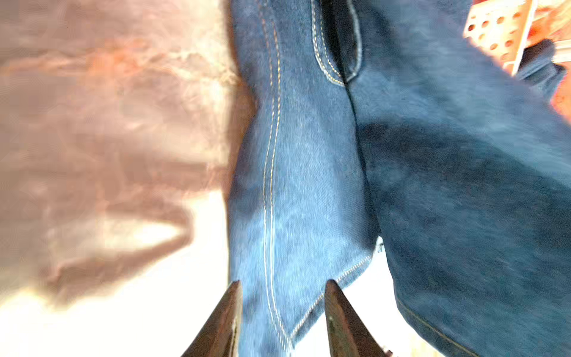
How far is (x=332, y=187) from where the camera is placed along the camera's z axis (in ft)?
0.498

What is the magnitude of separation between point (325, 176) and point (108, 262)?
12.4 centimetres

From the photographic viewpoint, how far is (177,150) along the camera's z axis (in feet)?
0.304

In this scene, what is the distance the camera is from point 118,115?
76 mm

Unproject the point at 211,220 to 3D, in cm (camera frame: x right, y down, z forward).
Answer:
(-4.0, 2.2, 11.1)

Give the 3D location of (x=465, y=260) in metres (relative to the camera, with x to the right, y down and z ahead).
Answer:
(0.131, 0.056, 0.144)

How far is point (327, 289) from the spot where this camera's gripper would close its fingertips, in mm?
22

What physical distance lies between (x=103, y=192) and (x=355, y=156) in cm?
15.9

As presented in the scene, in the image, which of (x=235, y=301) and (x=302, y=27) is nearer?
(x=235, y=301)

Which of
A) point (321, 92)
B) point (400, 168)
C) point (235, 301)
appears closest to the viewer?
point (235, 301)

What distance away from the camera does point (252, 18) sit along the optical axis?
9.7 cm

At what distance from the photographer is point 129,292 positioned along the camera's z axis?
91mm

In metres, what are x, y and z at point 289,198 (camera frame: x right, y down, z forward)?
(0.004, 0.013, 0.130)

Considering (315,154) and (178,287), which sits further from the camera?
(315,154)

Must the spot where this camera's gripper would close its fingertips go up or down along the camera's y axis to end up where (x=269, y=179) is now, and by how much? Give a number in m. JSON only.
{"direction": "up", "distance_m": 0.049}

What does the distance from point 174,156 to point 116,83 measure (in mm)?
32

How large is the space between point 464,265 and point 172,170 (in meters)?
0.200

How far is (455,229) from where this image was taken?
142mm

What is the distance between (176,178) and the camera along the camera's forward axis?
9.4cm

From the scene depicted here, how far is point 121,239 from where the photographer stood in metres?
0.085

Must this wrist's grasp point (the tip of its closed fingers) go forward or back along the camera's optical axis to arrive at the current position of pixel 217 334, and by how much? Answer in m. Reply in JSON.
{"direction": "back", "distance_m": 0.030}

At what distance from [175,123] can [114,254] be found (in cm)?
5.8

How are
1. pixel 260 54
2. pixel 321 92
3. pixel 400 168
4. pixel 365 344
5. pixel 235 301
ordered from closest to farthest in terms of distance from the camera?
pixel 365 344, pixel 235 301, pixel 260 54, pixel 321 92, pixel 400 168

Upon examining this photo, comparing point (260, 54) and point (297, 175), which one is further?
point (297, 175)

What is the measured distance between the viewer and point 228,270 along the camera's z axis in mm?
125

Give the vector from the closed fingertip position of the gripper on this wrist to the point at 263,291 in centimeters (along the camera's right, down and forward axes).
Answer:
(-1.3, 2.3, 4.4)

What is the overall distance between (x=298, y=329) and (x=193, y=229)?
0.429ft
